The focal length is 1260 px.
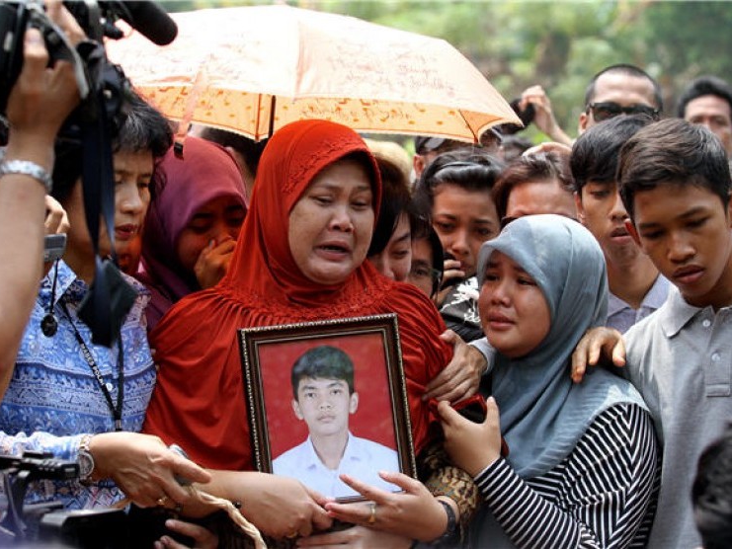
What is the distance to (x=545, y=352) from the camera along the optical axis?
3.90 meters

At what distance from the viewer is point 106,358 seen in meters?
3.48

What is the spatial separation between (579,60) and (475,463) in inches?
801

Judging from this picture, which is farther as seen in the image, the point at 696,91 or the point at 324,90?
the point at 696,91

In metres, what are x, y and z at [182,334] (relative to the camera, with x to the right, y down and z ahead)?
(-0.53, 0.17, 3.65)

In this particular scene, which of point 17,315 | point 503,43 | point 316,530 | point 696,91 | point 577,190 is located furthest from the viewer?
point 503,43

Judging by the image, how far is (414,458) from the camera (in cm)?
354

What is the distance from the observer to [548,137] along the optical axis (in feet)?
21.6

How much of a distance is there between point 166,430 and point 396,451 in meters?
0.65

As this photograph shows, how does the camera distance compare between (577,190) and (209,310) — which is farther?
(577,190)

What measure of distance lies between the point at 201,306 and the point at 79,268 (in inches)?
14.3

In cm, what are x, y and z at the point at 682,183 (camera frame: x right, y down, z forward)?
(93, -27, 371)

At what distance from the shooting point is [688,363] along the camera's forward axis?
373 centimetres

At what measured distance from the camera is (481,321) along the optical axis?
3.96m

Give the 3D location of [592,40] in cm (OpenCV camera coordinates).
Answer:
(420, -434, 2344)

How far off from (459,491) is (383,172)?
4.35 ft

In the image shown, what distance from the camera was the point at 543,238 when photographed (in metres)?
3.89

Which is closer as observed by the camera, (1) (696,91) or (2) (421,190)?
(2) (421,190)

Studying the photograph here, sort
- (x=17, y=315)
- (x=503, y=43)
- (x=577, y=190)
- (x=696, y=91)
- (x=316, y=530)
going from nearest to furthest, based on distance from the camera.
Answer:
(x=17, y=315) < (x=316, y=530) < (x=577, y=190) < (x=696, y=91) < (x=503, y=43)

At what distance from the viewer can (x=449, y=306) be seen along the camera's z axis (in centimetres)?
459

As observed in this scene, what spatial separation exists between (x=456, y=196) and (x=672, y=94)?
19.6 metres

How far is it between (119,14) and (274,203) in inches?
44.9

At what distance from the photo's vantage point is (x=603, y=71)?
6.51 m
